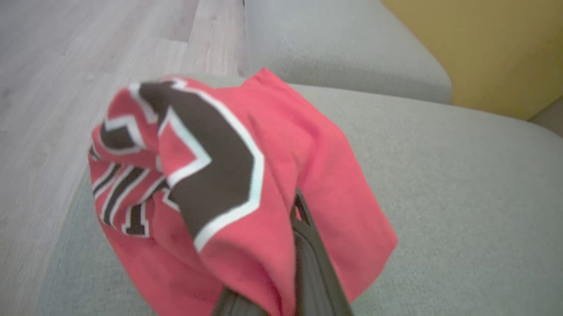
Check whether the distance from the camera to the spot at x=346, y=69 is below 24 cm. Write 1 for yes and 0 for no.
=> 0
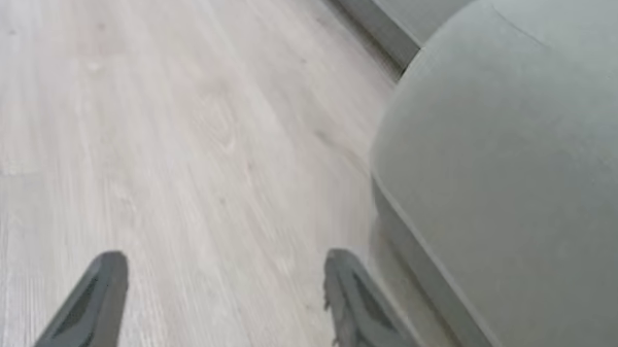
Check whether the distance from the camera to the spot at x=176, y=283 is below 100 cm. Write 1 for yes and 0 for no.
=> 1
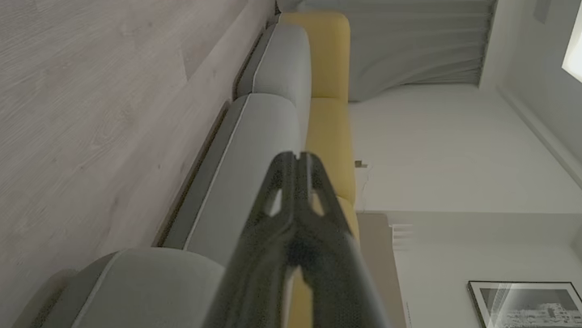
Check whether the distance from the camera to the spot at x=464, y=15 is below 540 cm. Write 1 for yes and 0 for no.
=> 1
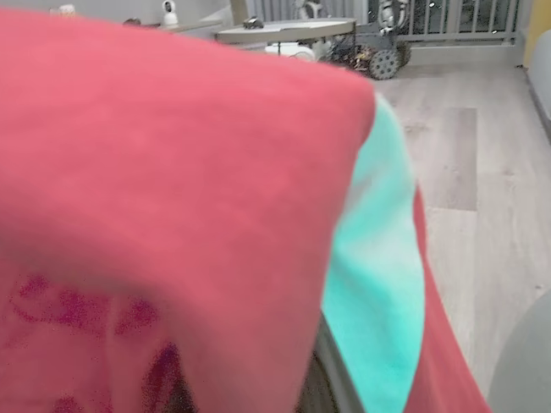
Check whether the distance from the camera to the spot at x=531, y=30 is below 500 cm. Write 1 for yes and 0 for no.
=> 1
